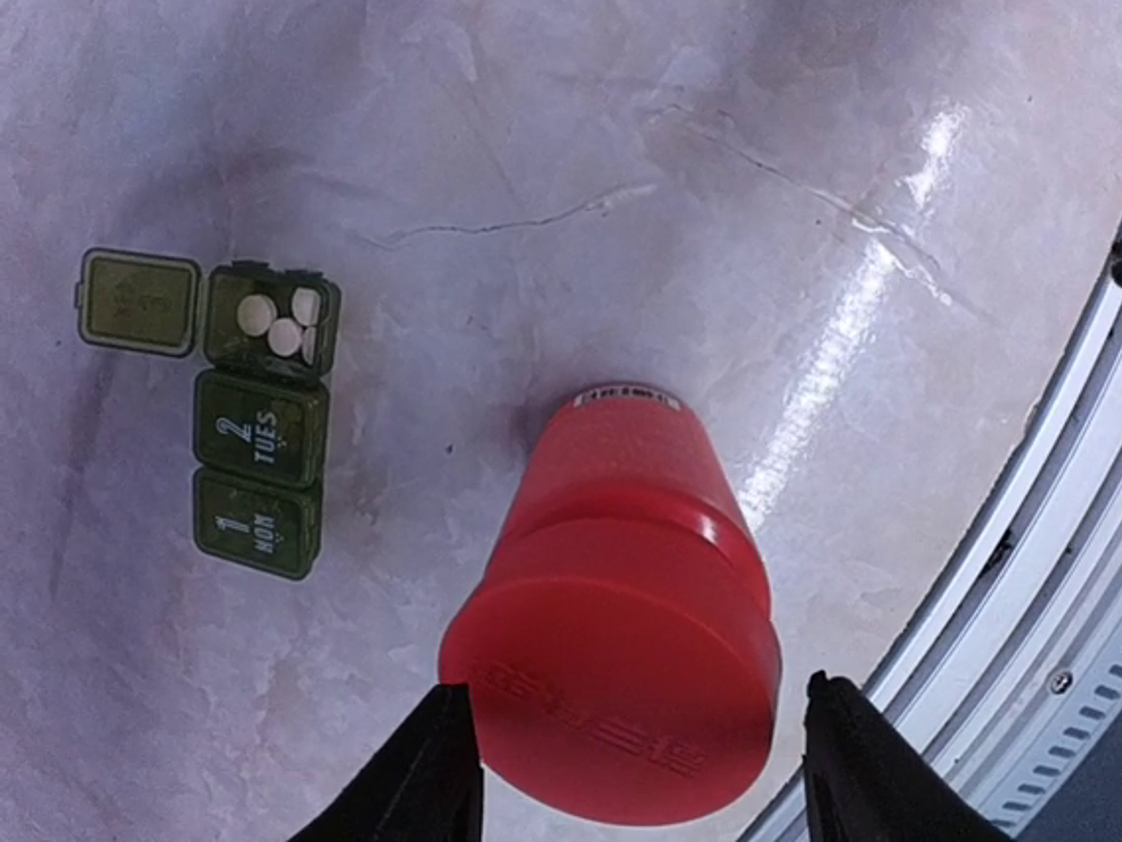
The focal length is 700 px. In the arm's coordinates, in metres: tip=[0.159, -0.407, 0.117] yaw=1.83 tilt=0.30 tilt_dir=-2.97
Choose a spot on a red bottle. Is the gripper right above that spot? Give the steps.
Red bottle: pixel (616, 649)
Going straight down, the gripper lands at: (641, 714)
Error right in the image ≈ -0.003 m
Error up in the image ≈ 0.014 m
Image right, in the arm's axes = (cos(yaw), sin(yaw)) = (cos(1.83), sin(1.83)) = (-0.256, 0.967)
Image up, in the arm's axes = (-sin(yaw), cos(yaw)) = (-0.967, -0.256)
Move = error right * image right + error up * image up = -0.003 * (-0.256, 0.967) + 0.014 * (-0.967, -0.256) = (-0.013, -0.006) m
Goal = tip + move = (0.159, -0.407) + (-0.013, -0.006) = (0.146, -0.413) m
Length of the move = sqrt((-0.013)^2 + (-0.006)^2) = 0.014 m
Lined up (within 0.02 m)? 0.014 < 0.02, so yes
